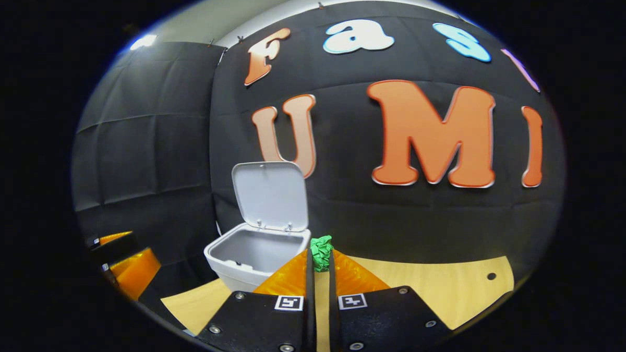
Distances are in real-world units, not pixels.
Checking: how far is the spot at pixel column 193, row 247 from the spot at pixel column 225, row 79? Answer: Just about 97.7 centimetres.
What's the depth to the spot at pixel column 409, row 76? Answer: It's roughly 32.6 centimetres from the lens.
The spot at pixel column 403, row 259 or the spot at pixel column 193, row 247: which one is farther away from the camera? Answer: The spot at pixel column 193, row 247 is deeper.
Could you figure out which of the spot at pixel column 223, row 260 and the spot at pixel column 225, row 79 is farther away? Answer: The farther one is the spot at pixel column 225, row 79.
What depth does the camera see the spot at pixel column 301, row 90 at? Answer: Close to 49.8 centimetres.
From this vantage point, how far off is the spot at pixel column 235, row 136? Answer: Approximately 66.9 centimetres.
